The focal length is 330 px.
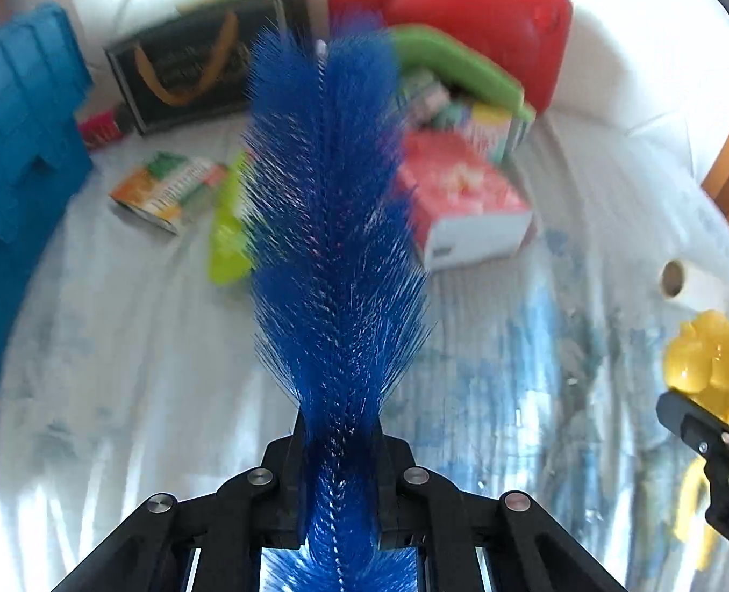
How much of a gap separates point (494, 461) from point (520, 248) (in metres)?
0.170

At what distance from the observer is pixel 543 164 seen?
1.081 feet

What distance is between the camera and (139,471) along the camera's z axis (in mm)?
153

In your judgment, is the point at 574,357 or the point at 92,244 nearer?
the point at 574,357

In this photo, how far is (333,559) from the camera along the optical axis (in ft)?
0.308

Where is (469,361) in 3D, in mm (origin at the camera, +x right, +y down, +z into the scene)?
(67, 41, 202)

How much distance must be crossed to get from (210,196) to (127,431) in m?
0.210

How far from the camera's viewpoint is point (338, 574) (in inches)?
3.67

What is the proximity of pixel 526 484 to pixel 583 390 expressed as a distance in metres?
0.079

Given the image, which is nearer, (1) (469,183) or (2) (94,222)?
(1) (469,183)

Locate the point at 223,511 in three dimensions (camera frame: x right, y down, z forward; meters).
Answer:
(-0.030, 0.047, 0.056)

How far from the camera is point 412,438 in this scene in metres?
0.176

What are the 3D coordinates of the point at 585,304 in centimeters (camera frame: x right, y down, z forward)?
(18.0, 0.3, 22.7)

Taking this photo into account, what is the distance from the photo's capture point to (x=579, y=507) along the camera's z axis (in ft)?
0.478

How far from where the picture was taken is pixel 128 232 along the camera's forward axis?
26.5cm

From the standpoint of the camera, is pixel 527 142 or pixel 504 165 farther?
pixel 527 142

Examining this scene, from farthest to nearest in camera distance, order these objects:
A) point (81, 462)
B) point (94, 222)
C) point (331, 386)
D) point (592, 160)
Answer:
point (592, 160) > point (94, 222) > point (81, 462) > point (331, 386)

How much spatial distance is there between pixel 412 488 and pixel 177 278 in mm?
237

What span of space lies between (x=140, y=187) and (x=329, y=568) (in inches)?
14.39

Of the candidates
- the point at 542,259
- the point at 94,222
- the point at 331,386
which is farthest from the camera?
the point at 94,222

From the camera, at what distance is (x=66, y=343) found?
199 millimetres

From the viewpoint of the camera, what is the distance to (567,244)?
0.261m

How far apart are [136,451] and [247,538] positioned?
173mm
